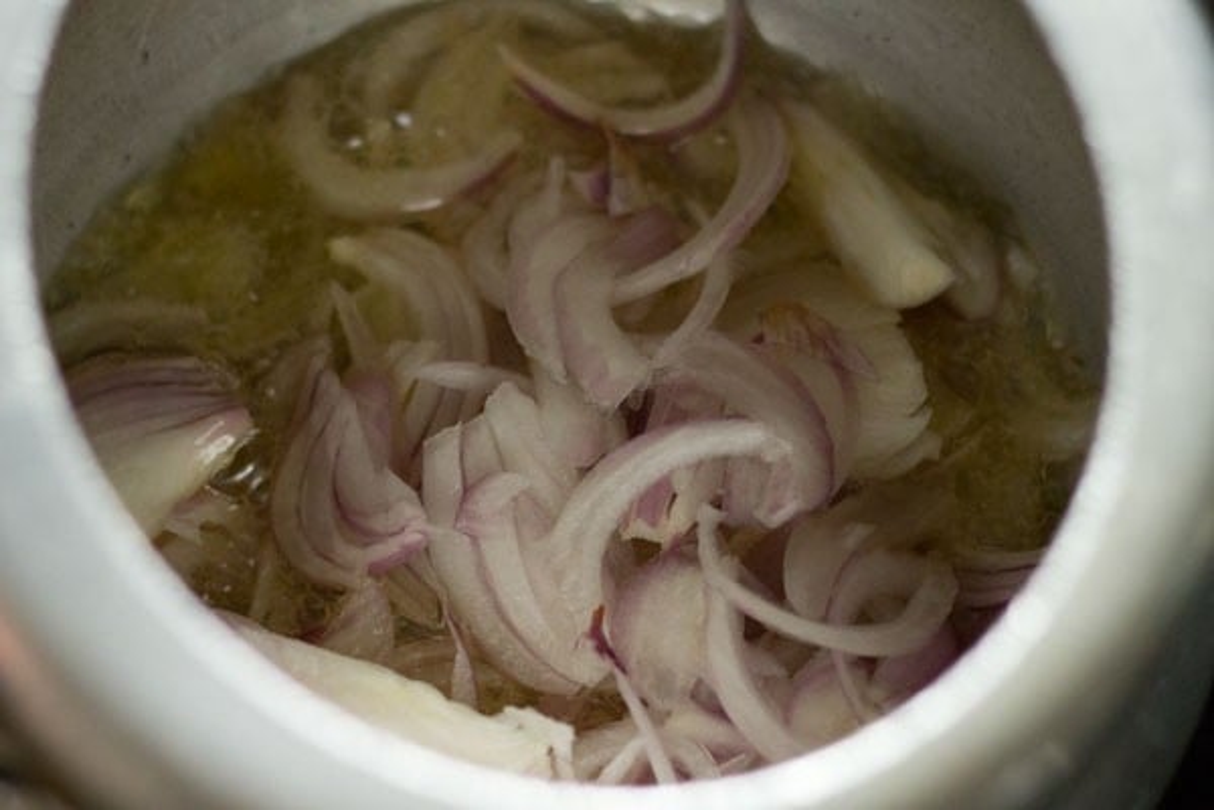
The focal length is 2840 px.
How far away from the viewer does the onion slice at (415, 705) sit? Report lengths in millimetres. about 378 millimetres
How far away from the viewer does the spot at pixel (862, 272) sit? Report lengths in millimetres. about 425 millimetres
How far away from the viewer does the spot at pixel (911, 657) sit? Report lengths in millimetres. about 399 millimetres
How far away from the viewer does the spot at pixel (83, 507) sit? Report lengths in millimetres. about 324 millimetres
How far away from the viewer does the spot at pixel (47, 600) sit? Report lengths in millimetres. about 326 millimetres
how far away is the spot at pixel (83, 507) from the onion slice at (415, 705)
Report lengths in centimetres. about 7.0 centimetres
